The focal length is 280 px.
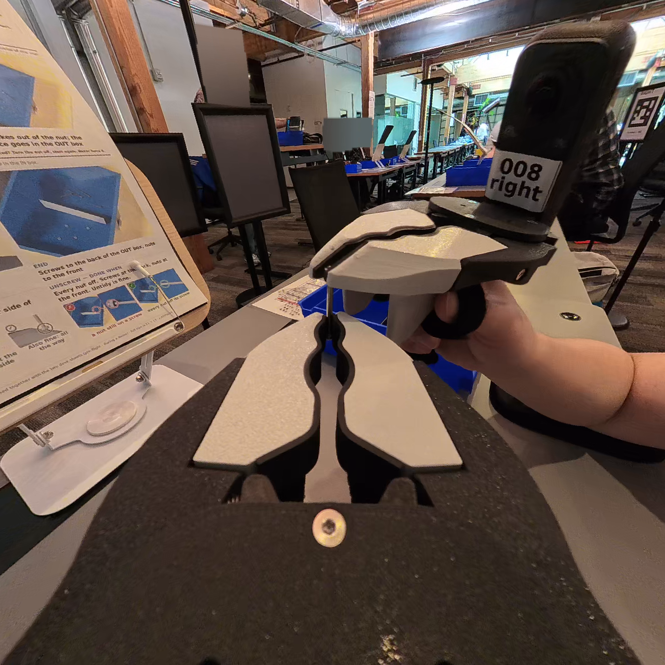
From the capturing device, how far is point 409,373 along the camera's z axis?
3.58 inches

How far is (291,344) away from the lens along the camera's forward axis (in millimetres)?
103

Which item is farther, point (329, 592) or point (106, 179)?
point (106, 179)

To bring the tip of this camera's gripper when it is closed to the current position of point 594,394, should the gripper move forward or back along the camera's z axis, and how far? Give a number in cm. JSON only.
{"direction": "forward", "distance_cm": 12.2}

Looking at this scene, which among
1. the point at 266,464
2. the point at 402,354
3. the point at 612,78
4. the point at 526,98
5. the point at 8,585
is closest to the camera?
the point at 266,464

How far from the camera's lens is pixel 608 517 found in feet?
0.902

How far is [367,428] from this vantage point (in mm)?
72

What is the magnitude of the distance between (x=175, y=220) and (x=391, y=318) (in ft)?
3.557

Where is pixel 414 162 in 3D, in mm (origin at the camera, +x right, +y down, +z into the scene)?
(1447, -3020, 4950)

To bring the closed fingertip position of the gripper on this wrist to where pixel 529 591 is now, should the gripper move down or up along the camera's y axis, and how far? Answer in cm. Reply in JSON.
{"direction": "down", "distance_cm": 4.7}

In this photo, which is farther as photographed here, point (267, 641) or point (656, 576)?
point (656, 576)

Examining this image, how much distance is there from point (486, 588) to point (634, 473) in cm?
42.3

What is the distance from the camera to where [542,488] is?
0.301 m

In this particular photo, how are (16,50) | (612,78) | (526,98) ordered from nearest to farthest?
1. (612,78)
2. (526,98)
3. (16,50)

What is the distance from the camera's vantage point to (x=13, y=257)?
26.8cm

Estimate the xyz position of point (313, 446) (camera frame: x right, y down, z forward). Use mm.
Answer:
(-5, 30, 74)

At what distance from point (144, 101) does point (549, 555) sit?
3274 mm

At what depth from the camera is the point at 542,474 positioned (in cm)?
31.3

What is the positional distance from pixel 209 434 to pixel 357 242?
3.72 inches

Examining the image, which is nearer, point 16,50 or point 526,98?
point 526,98

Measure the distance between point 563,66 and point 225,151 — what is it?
887mm

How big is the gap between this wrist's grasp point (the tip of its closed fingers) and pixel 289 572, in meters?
0.110

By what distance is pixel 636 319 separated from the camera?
5.741ft

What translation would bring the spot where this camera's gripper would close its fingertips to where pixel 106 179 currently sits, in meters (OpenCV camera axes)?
(-0.266, -0.172, 0.185)

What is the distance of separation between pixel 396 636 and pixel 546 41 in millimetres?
217

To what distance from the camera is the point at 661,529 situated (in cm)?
26.4

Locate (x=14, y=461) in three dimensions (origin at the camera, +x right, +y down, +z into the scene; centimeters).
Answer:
(-41.7, 17.0, 36.6)
